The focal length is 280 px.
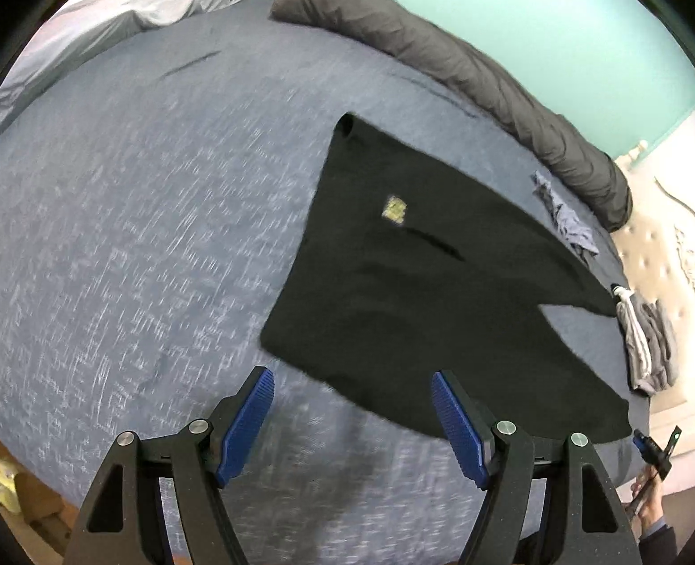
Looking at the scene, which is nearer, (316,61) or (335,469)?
(335,469)

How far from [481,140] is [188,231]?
0.72 metres

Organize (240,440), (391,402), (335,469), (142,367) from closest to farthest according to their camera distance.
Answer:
(240,440) < (142,367) < (335,469) < (391,402)

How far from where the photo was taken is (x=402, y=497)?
183 mm

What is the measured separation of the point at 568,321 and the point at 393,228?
45.2 cm

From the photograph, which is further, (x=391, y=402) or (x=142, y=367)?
(x=391, y=402)

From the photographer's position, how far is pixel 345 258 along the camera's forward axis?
0.830 feet

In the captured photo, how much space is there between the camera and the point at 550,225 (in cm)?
58.0

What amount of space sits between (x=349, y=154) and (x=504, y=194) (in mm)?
391

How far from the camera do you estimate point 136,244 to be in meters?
0.18

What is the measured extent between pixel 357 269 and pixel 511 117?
0.95 meters

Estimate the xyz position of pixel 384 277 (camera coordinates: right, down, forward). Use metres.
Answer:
(0.035, -0.005, 0.262)

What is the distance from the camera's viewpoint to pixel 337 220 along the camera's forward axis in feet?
0.89

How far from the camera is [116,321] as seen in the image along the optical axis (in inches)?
6.04

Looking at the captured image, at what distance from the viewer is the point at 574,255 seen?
0.54 m

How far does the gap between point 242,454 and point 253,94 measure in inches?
17.56

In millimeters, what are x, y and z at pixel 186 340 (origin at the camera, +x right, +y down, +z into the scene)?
(-119, 41, 175)

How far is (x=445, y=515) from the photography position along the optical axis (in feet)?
0.61

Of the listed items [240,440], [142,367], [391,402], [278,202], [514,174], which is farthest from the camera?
[514,174]

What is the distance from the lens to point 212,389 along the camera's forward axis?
0.17m

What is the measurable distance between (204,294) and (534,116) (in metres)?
1.17

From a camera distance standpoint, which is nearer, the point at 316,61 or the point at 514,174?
the point at 316,61

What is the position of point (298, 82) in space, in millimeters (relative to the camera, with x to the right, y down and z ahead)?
(-89, -363, 398)
